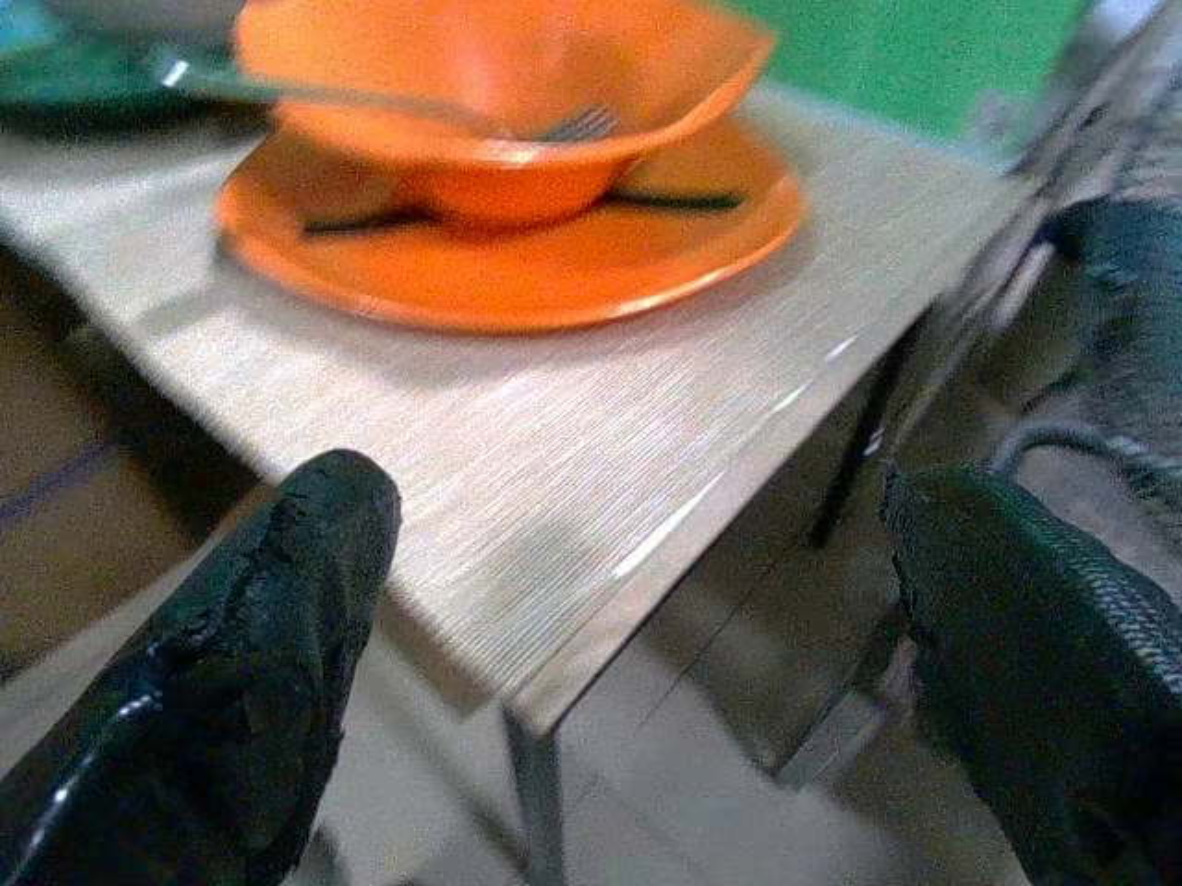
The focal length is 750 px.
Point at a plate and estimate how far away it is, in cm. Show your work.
Pixel: (614, 263)
Opposite edges: (226, 237), (801, 220)
Span in the image = √((801 - 226)² + (237 - 220)²) = 575 px
Actual span ≈ 20.8 cm
Depth = focal length · actual span / span in the image = 750 · 20.8 / 575 = 27.1 cm
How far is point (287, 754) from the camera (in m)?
0.067
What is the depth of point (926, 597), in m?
0.091
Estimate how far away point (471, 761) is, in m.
0.805
